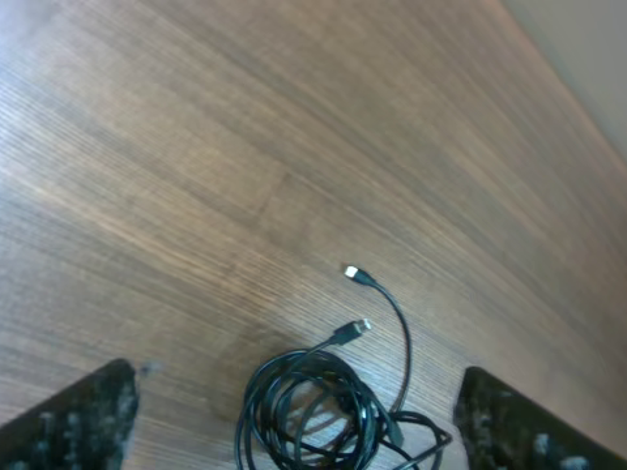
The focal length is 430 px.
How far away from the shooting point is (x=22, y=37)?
8.86 inches

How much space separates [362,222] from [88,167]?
197mm

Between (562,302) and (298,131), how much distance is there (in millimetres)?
366

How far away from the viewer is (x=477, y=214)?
1.334 ft

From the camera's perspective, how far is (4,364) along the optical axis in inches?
8.57

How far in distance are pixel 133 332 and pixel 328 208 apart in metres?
0.160

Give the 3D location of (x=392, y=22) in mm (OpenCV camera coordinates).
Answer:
(66, -179, 358)

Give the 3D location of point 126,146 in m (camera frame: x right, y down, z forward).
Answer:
(-0.113, -0.053, 0.251)

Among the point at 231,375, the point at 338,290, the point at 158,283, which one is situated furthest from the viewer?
the point at 338,290

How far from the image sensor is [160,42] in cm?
26.2

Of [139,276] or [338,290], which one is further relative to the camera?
[338,290]

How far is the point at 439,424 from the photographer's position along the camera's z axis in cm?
37.7

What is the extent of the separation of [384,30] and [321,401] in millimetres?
300

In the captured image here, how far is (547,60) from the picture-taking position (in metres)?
0.468

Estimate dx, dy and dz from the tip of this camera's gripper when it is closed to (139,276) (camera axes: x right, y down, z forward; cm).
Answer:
(-10.2, -0.9, 15.8)

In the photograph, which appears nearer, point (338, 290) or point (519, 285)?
point (338, 290)

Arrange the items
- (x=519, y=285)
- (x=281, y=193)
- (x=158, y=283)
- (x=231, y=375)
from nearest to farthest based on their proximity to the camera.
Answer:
1. (x=158, y=283)
2. (x=231, y=375)
3. (x=281, y=193)
4. (x=519, y=285)

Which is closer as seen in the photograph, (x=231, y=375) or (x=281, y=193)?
(x=231, y=375)

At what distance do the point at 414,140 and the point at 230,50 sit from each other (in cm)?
17.1

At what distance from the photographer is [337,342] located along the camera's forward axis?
1.062 ft

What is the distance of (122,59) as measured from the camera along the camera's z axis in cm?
25.0

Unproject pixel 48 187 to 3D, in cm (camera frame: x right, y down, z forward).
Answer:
(-14.7, -2.6, 23.0)

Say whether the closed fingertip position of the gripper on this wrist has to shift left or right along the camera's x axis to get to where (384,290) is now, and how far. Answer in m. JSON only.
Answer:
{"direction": "right", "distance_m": 0.061}

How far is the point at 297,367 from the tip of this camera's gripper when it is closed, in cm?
21.0

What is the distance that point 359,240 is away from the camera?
336 mm

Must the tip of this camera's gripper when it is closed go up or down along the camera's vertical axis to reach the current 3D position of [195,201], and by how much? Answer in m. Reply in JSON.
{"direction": "up", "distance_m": 0.055}

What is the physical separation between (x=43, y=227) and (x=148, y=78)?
108 millimetres
